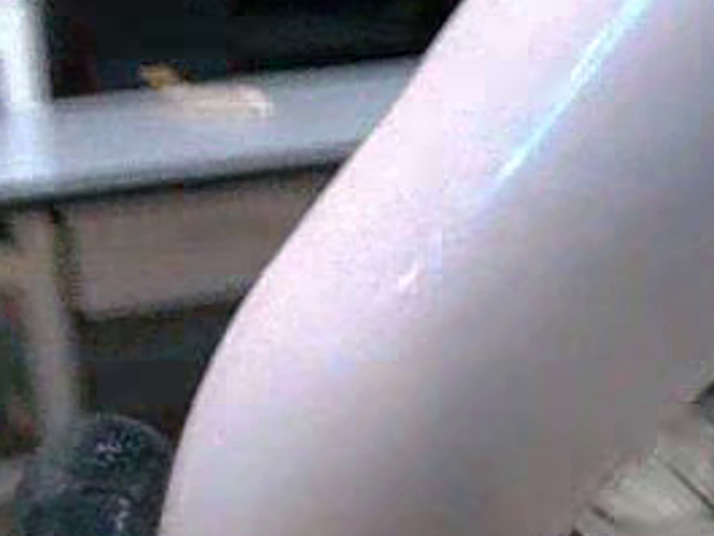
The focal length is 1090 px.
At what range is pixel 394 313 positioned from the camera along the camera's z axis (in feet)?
0.196

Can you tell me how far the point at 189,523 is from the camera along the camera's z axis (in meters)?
0.061

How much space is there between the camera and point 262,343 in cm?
6.2

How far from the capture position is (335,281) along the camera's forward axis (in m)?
0.061

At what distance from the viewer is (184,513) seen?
62 mm

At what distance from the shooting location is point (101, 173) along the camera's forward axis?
36.28 inches
